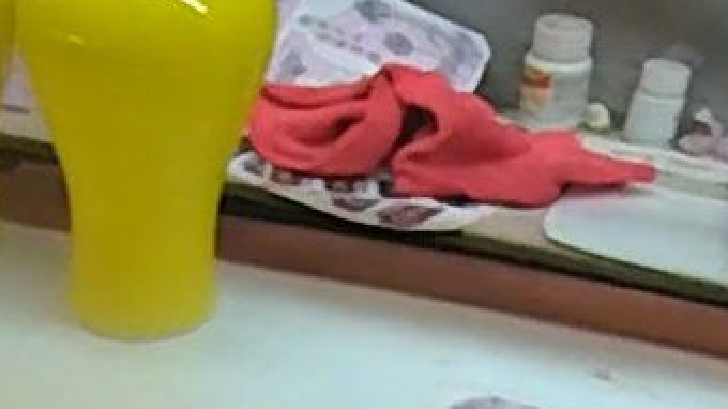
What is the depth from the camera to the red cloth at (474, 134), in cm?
71.0
